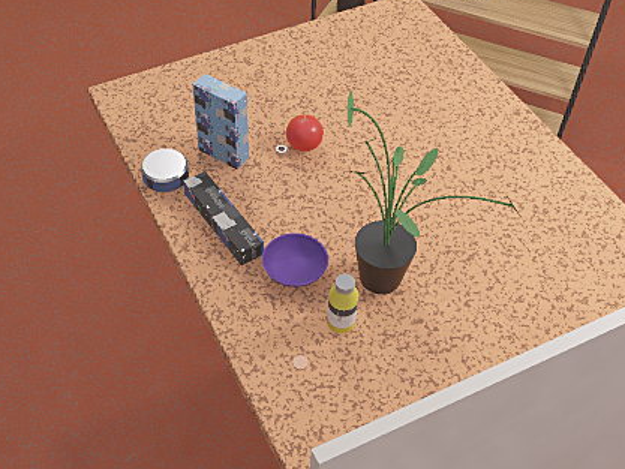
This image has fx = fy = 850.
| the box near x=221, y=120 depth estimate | 5 ft. |
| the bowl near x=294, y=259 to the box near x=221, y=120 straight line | 1 ft. |
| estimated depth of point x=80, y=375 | 7 ft. |
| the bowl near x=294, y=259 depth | 5 ft. |
